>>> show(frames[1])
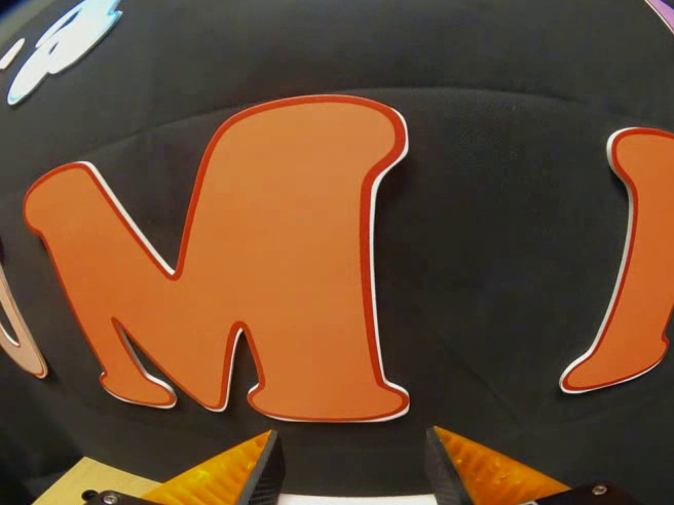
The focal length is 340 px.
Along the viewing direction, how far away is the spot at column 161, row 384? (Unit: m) 0.266 meters.
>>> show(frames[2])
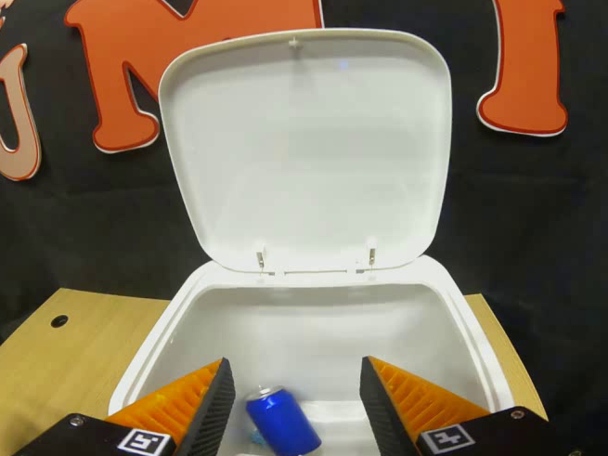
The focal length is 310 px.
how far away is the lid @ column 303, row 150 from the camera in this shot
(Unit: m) 0.188 meters.
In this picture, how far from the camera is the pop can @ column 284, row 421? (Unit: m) 0.238 meters.
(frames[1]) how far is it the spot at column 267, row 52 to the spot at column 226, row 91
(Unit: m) 0.041 meters.
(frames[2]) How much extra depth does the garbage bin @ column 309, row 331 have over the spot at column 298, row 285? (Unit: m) 0.036 meters.
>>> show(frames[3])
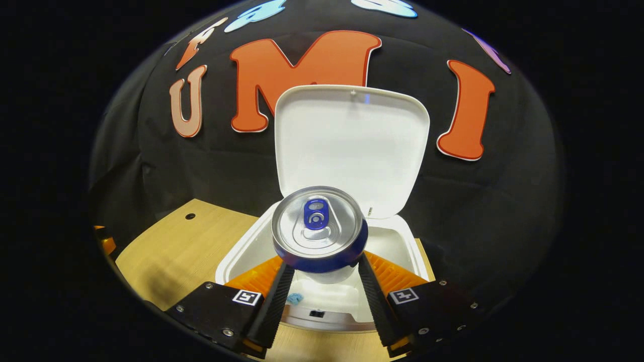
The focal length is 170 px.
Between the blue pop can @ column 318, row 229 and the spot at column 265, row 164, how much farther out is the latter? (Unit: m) 0.320 meters.
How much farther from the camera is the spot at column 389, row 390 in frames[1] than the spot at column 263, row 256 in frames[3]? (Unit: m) 0.063 meters.
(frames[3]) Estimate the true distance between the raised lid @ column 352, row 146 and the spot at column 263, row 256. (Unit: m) 0.191 meters.
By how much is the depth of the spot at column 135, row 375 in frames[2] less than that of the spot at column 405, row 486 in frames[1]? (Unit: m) 0.197 meters.
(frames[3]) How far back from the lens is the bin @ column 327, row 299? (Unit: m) 0.264 meters.
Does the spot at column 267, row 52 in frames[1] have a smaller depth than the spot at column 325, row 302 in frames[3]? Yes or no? Yes.
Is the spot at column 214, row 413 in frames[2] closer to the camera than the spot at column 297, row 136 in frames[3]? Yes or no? Yes.
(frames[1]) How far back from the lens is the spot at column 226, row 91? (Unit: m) 0.187 meters.
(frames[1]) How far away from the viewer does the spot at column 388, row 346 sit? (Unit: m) 0.231 meters.
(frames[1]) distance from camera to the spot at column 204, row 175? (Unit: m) 0.201 meters.
